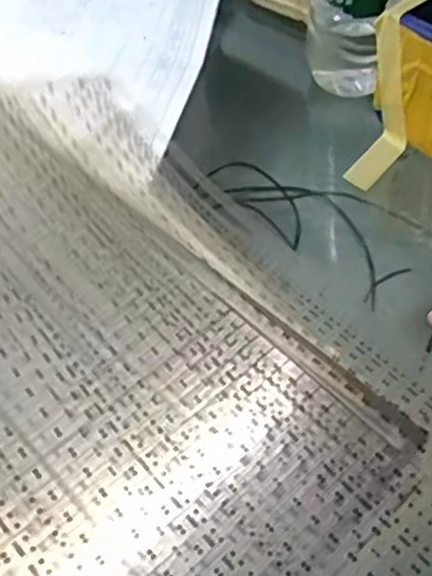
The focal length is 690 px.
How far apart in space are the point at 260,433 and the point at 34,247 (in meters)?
0.148

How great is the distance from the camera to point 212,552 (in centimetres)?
28.9

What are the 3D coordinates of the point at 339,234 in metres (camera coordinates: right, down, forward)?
(0.114, -0.049, 0.626)

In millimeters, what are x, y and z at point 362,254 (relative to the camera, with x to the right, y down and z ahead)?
(134, -31, 619)

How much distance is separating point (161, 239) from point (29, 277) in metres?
0.082

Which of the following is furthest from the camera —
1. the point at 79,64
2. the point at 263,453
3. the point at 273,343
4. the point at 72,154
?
the point at 79,64

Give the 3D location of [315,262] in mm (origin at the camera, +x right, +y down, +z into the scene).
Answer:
(91, -23, 625)

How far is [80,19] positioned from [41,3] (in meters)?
0.041

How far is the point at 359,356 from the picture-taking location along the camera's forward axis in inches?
13.86

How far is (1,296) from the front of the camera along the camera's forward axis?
1.108ft

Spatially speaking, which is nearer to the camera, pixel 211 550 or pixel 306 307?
pixel 211 550

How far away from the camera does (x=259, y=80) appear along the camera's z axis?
927mm

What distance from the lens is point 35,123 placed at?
0.409 metres

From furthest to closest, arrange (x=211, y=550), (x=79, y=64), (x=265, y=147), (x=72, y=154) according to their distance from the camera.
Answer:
(x=265, y=147)
(x=79, y=64)
(x=72, y=154)
(x=211, y=550)

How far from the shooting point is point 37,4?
598 millimetres

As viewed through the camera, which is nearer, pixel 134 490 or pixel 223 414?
pixel 134 490

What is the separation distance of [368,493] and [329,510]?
0.062ft

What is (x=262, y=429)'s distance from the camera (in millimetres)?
328

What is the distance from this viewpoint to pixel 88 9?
1.932ft

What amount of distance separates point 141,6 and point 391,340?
346 millimetres

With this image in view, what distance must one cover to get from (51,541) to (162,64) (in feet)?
1.223

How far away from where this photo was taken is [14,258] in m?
0.354

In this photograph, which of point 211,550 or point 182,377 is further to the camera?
point 182,377
